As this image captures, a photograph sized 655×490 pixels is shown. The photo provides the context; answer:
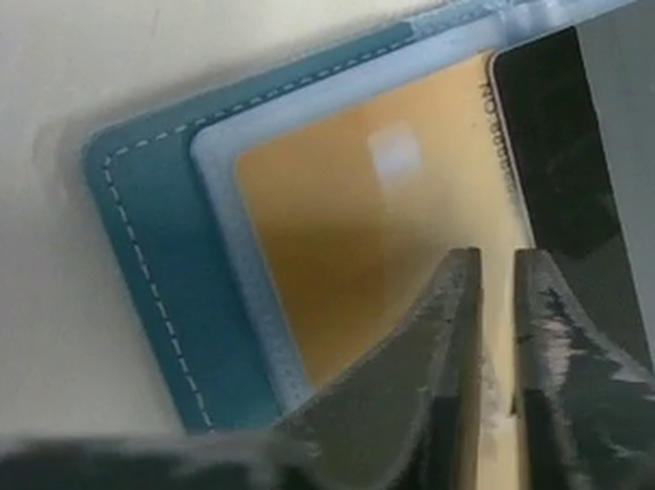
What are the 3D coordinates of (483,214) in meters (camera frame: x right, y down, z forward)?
(0.028, -0.005, 0.163)

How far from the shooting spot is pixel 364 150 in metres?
0.151

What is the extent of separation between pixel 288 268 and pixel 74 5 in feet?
0.157

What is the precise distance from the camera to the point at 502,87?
0.163 metres

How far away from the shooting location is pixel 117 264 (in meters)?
0.139

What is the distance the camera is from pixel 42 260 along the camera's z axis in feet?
0.440

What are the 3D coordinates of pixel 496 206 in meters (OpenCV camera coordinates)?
(0.030, -0.007, 0.164)

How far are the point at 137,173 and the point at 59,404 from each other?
33 mm

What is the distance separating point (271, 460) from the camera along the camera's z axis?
35 mm

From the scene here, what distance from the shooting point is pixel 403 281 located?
0.157m

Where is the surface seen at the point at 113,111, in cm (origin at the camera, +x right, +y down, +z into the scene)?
(-2.9, -1.9, 13.6)

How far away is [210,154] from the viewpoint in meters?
0.139

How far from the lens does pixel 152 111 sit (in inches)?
5.38

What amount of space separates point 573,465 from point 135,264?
8.4cm

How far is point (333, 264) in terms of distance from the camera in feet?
0.492

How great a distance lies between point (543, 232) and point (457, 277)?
4.9 cm
